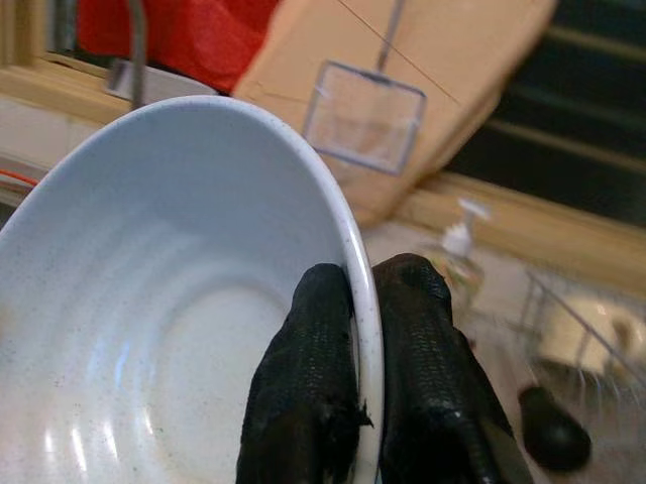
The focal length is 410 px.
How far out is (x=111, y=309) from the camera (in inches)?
6.41

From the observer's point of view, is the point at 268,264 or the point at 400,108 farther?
the point at 400,108

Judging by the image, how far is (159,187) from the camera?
147 mm

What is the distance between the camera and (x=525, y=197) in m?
0.568

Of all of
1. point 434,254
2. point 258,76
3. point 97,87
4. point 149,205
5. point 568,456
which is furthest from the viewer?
point 97,87

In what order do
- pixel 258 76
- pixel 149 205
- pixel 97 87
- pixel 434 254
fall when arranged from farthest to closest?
pixel 97 87, pixel 258 76, pixel 434 254, pixel 149 205

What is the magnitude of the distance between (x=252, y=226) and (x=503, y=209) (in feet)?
1.617

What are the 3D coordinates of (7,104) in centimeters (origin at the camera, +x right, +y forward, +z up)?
(-48.1, 61.8, 20.7)

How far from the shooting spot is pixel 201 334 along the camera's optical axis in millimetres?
152

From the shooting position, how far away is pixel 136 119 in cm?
12.6

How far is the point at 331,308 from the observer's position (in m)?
0.070

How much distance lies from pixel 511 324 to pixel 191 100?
525 mm

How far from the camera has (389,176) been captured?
20.01 inches

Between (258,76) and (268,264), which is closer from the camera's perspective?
(268,264)

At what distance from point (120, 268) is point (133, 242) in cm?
1.3

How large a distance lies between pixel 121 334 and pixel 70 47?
671mm

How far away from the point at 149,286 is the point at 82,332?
0.033 meters

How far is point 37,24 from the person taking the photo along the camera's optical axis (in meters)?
0.629

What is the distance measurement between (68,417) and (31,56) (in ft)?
2.296

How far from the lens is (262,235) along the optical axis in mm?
133

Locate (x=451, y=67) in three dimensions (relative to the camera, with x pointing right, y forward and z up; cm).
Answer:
(15.6, 48.5, 20.8)

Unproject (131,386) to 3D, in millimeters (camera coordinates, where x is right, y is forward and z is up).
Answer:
(-74, 157, -57)
